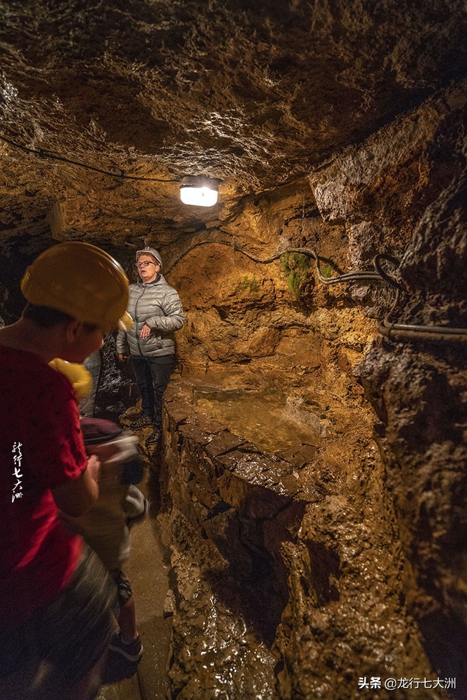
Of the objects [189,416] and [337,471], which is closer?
[337,471]

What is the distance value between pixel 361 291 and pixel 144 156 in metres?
2.38

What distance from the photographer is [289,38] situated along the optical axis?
4.66 ft

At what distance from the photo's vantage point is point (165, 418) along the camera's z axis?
4.04m

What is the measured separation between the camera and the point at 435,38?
1417 millimetres

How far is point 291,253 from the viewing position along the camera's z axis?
4.13 m

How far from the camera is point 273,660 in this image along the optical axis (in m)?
2.13

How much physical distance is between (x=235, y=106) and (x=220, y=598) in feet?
12.7

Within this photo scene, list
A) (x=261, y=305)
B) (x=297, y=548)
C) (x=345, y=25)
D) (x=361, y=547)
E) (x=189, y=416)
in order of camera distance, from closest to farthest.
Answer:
(x=345, y=25)
(x=361, y=547)
(x=297, y=548)
(x=189, y=416)
(x=261, y=305)

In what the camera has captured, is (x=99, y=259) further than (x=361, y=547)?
No

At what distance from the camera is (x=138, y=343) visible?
4242 millimetres

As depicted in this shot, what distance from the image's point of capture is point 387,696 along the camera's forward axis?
141cm

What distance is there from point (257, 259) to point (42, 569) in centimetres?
423

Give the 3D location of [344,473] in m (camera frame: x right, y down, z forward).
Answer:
(0.88, 0.98, 2.34)

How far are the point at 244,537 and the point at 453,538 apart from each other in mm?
1693

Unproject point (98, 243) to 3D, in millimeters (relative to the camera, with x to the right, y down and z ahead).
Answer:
(-2538, -2005, 5527)

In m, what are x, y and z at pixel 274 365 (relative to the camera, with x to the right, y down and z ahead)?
(0.64, 0.24, 4.61)

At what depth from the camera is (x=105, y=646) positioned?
59.6 inches

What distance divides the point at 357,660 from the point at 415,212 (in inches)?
106

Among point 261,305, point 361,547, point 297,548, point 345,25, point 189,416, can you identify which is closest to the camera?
point 345,25

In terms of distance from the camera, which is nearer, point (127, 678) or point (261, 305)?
point (127, 678)

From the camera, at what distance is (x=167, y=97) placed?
6.04 feet

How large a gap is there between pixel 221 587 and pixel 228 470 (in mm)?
1123
